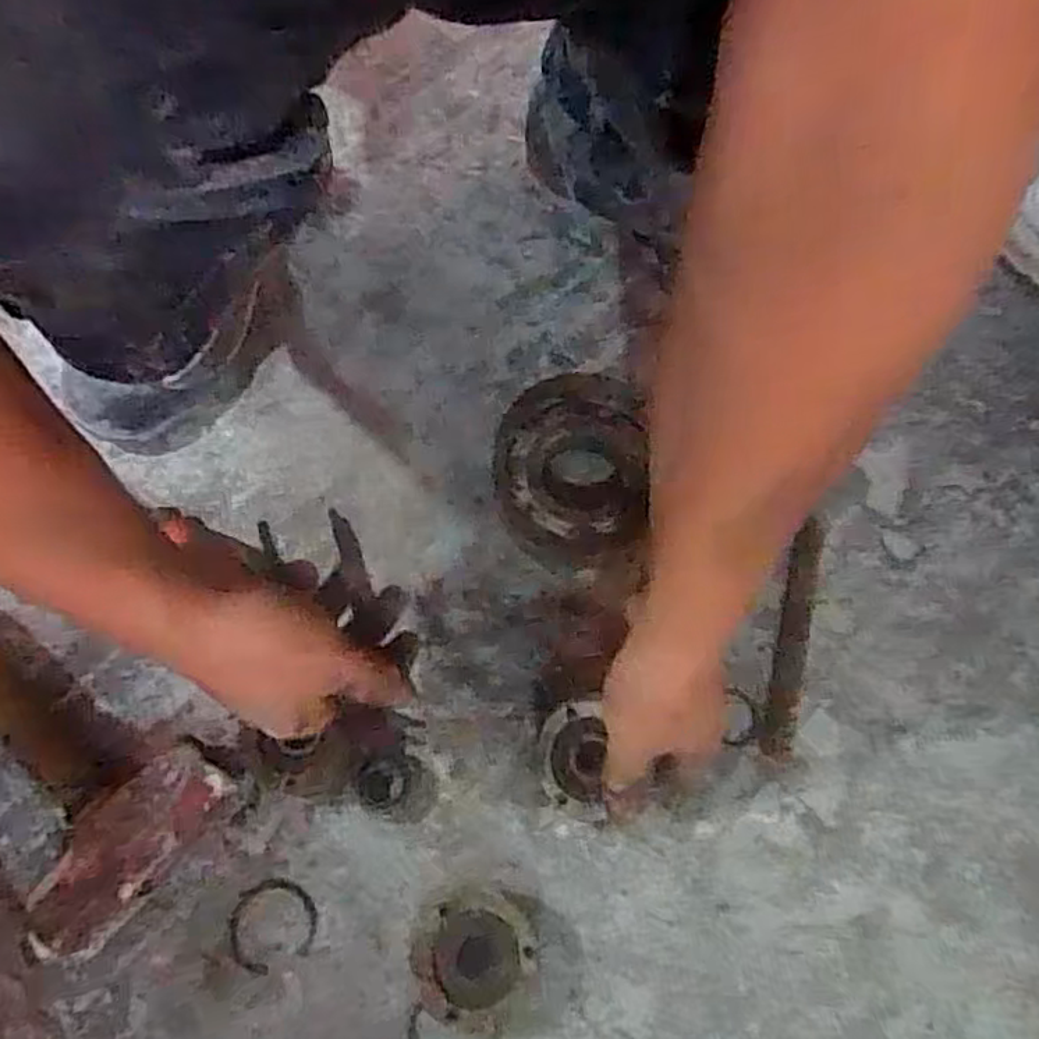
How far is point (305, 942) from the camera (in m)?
0.46
